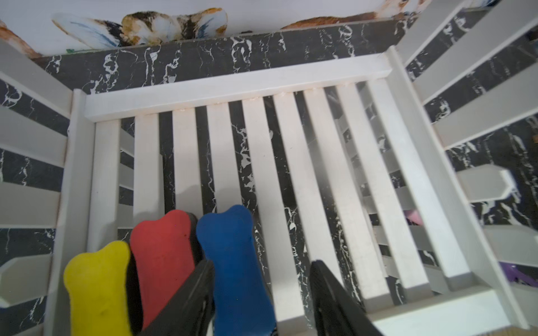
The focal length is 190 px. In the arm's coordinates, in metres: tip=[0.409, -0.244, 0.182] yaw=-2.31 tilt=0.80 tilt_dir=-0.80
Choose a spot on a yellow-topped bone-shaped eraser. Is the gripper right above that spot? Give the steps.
Yellow-topped bone-shaped eraser: pixel (96, 272)
Where the gripper would land: (261, 264)
Offset right in the image ≈ -0.099 m
Offset up in the image ≈ -0.003 m
Image right, in the arm's axes = (cos(yaw), sin(yaw)) = (cos(-2.31), sin(-2.31)) = (-0.674, -0.739)
Image up, in the arm's axes = (-sin(yaw), cos(yaw)) = (0.739, -0.674)
Move = offset right × image right + offset up × image up = -0.099 × (-0.674, -0.739) + (-0.003) × (0.739, -0.674) = (0.065, 0.075) m
New position = tip + move = (0.409, -0.244) + (0.065, 0.075) = (0.474, -0.169) m
Length of the move = √(0.065² + 0.075²) = 0.099 m
Lined up (within 0.02 m)? 0.099 ≥ 0.02, so no
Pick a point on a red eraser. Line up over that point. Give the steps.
Red eraser: pixel (161, 249)
Where the gripper would land: (261, 264)
Offset right in the image ≈ -0.061 m
Offset up in the image ≈ 0.008 m
Image right, in the arm's axes = (cos(yaw), sin(yaw)) = (cos(-2.31), sin(-2.31)) = (-0.674, -0.739)
Image up, in the arm's axes = (-sin(yaw), cos(yaw)) = (0.739, -0.674)
Move = offset right × image right + offset up × image up = -0.061 × (-0.674, -0.739) + 0.008 × (0.739, -0.674) = (0.047, 0.040) m
New position = tip + move = (0.409, -0.244) + (0.047, 0.040) = (0.456, -0.204) m
Length of the move = √(0.047² + 0.040²) = 0.062 m
Lined up before moving (within 0.02 m)? 0.062 ≥ 0.02, so no
